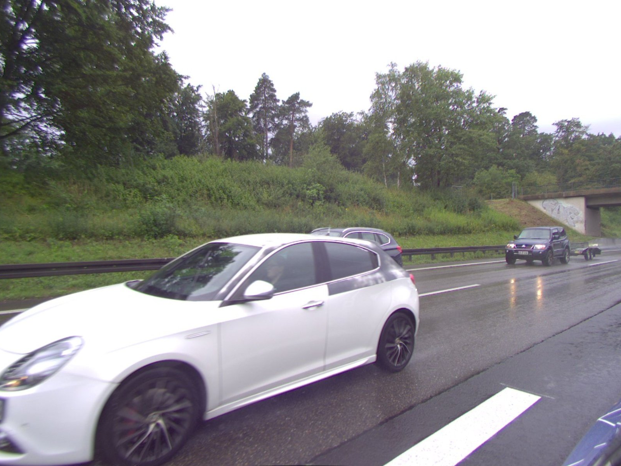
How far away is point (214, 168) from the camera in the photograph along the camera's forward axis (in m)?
20.5

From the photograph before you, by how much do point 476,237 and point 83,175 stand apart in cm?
2439

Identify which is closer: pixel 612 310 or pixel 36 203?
pixel 612 310

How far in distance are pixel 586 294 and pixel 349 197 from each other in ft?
55.0

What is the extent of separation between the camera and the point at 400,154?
101ft

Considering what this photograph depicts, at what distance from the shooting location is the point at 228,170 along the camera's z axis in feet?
69.5

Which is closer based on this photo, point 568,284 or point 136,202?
point 568,284

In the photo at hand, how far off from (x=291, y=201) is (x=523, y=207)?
34.1 m

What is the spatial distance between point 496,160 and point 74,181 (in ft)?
253

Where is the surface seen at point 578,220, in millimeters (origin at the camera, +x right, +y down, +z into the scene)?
(29914, -1324, 43862)

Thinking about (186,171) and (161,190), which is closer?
(161,190)

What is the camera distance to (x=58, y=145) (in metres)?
15.4

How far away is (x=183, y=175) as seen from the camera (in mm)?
18683

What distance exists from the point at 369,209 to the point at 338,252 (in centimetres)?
1939

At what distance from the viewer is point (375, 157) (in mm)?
33288

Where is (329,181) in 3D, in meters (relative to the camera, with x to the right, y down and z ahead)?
(1.19, -3.15, 24.37)

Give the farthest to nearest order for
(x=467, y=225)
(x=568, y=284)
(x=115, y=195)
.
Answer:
(x=467, y=225) > (x=115, y=195) > (x=568, y=284)

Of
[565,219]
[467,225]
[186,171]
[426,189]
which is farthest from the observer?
[565,219]

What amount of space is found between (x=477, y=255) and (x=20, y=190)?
22.5 m

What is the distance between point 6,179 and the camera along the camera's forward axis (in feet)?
46.0

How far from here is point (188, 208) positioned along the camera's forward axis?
53.8 feet

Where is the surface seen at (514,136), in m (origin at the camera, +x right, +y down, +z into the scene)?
(40.14, -18.30, 76.63)

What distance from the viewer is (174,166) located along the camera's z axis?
64.5ft
